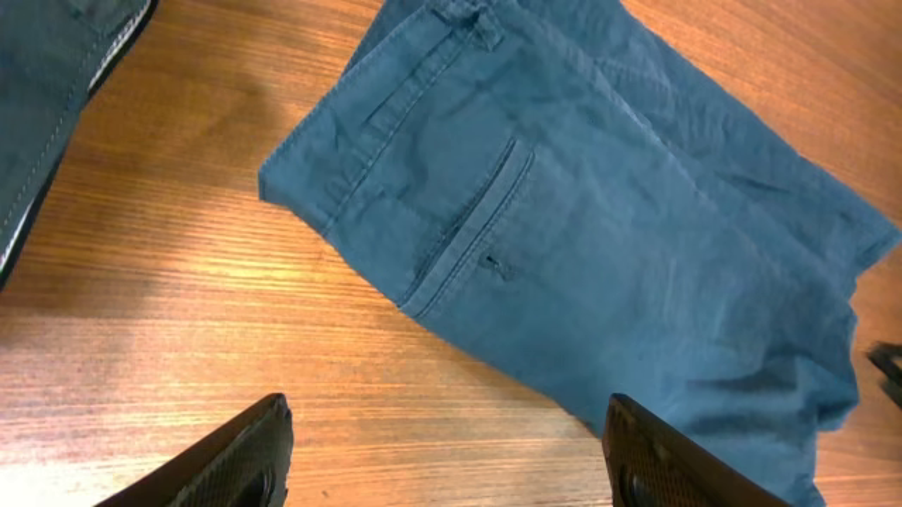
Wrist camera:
left/right shift for the denim @ column 578, row 211: Right by 82 millimetres
fingertip approach distance the denim @ column 578, row 211: 206 millimetres
